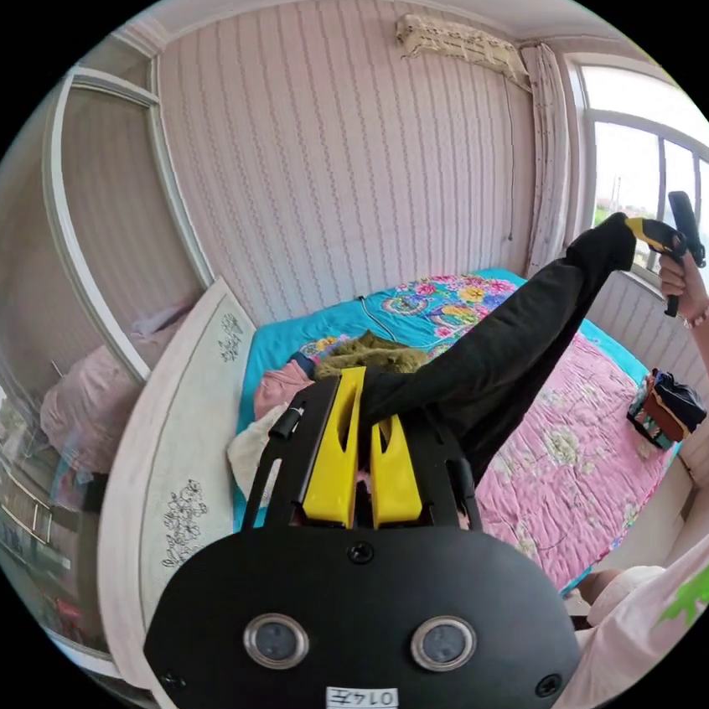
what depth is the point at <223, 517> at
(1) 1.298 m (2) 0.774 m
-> 2
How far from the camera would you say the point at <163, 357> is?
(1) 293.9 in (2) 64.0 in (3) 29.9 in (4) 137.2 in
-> 3
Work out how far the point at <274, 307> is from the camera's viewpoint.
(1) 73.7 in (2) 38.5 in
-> 1
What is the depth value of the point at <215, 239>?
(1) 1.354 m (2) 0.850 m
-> 1
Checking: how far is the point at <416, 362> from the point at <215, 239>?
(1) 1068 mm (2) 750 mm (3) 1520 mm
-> 3
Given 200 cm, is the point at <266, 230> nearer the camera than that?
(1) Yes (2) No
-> 1
